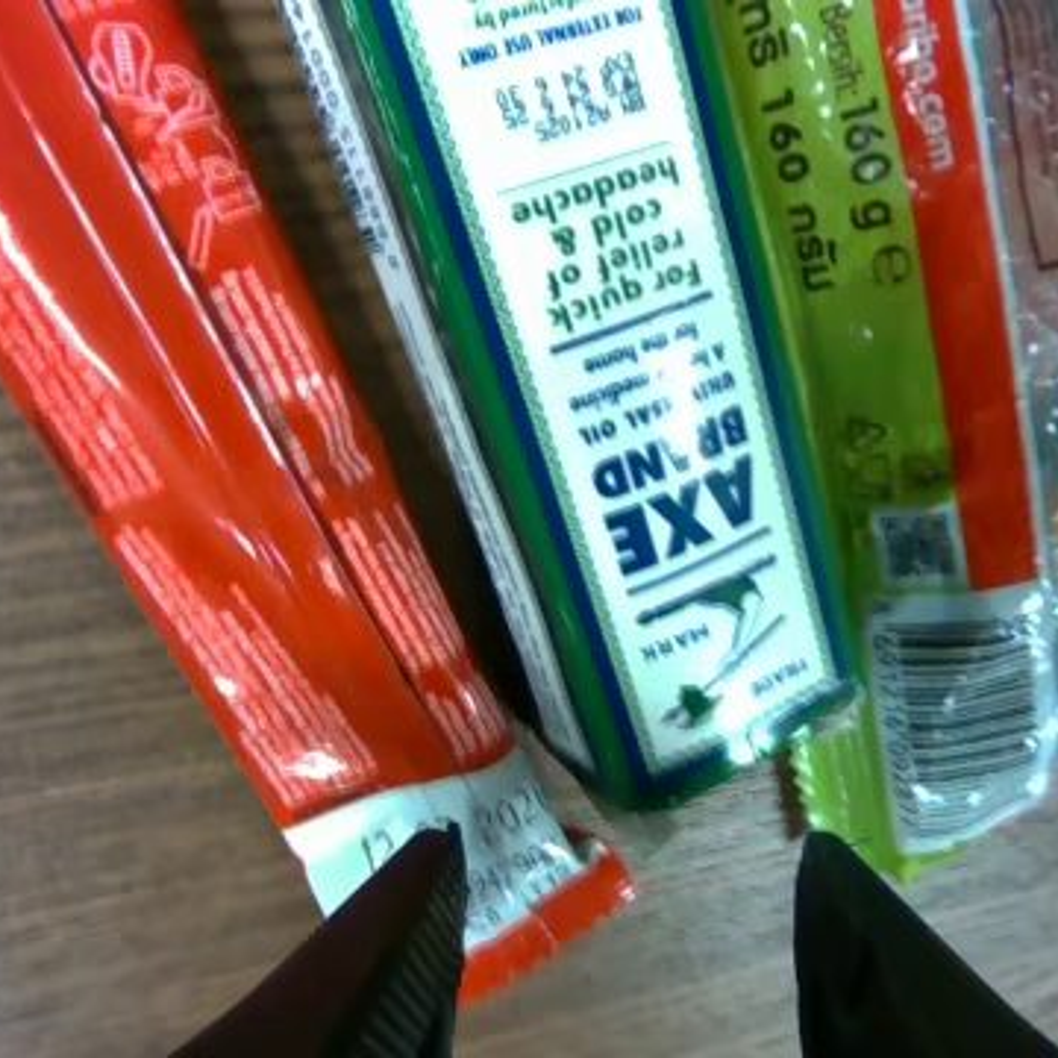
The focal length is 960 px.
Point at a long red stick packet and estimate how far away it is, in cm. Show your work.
Pixel: (92, 280)
Endpoints: (91, 522), (339, 370)
Span in the image = sqrt((339 - 91)^2 + (522 - 370)^2) = 291 px
True span ≈ 2.7 cm
Distance = focal length * true span / span in the image = 960 * 2.7 / 291 = 8.9 cm
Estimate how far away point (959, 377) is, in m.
0.108
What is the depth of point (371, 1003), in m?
0.064
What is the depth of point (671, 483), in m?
0.092
